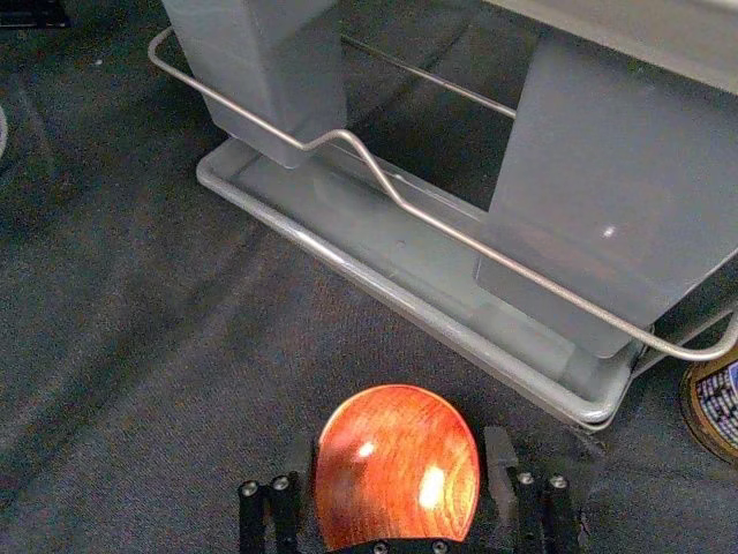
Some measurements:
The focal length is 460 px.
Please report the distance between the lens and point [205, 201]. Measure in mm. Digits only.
251
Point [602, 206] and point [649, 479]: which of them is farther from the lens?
point [649, 479]
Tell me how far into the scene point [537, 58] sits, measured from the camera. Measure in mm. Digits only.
99
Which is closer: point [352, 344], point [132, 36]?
point [352, 344]
